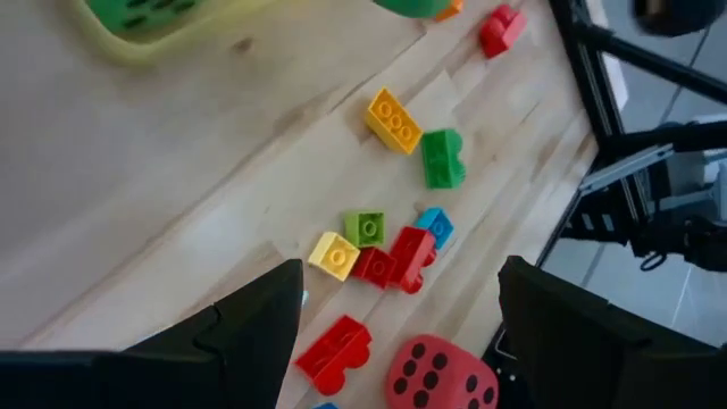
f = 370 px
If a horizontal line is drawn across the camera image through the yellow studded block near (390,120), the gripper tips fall below it.
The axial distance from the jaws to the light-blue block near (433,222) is 0.269 m.
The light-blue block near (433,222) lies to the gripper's right.
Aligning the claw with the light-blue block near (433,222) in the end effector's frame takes 0.060 m right and 0.093 m down.
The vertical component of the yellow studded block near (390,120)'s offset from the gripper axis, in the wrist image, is 0.014 m up.
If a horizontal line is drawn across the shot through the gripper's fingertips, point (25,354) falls below it.
